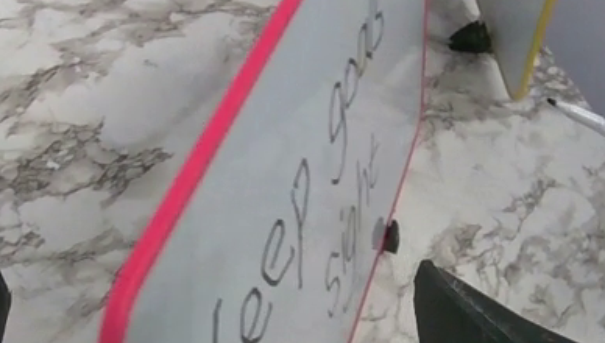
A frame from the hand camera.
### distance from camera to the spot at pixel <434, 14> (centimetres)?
About 77.7cm

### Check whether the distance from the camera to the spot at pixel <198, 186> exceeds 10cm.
Yes

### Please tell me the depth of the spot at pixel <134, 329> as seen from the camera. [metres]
About 0.178m

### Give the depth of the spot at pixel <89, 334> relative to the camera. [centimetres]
About 41.5cm

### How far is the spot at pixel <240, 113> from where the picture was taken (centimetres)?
About 22.2cm

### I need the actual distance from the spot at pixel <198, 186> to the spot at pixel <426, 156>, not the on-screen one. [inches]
About 19.0in

